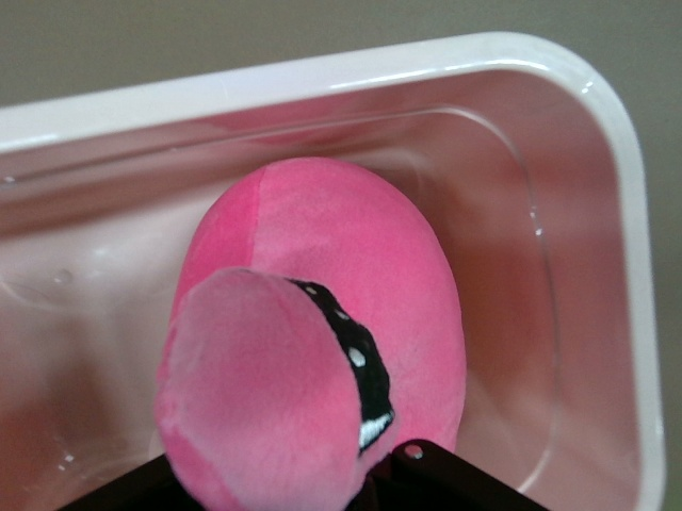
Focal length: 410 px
How far apart are the spot at <453, 291> and the spot at <494, 43> in real space, point to point? Roughly is fine. Answer in a sentence.

The segment joining the spot at <453, 291> and the spot at <494, 43> has a length of 9 centimetres.

Which is closer to where the photo was taken from, the spot at <494, 43> or the spot at <453, 291>? Answer in a sentence.

Of the spot at <494, 43> and the spot at <453, 291>, the shallower in depth is the spot at <494, 43>.

Depth order question: does the spot at <277, 364> come after the spot at <176, 110> going away from the camera?

No.

So how far away from us is the spot at <401, 88> in this picture? Roughly is fine. Answer in a sentence.

The range from the camera to the spot at <401, 88> is 14 centimetres.

I want to know how far the spot at <652, 70> is from the camera. Roughly is fine. Answer in a sentence.

The depth of the spot at <652, 70> is 31 centimetres.

